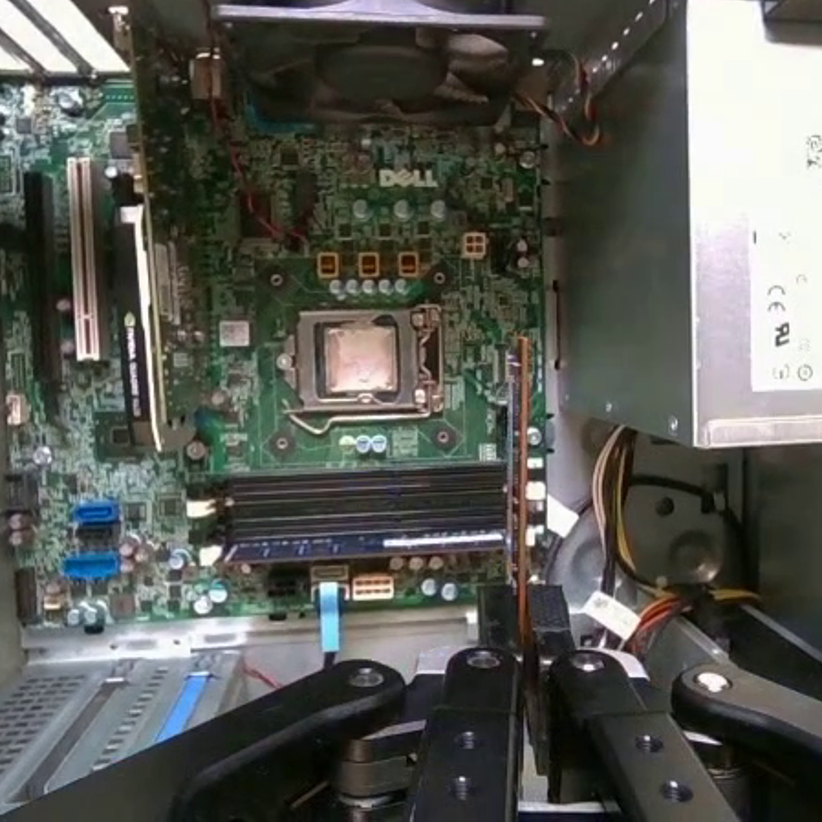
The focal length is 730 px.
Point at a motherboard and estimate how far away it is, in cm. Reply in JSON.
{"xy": [266, 319], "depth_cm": 33.4}
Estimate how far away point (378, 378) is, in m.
0.336
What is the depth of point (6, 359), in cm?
31.9
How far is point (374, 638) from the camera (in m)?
0.365
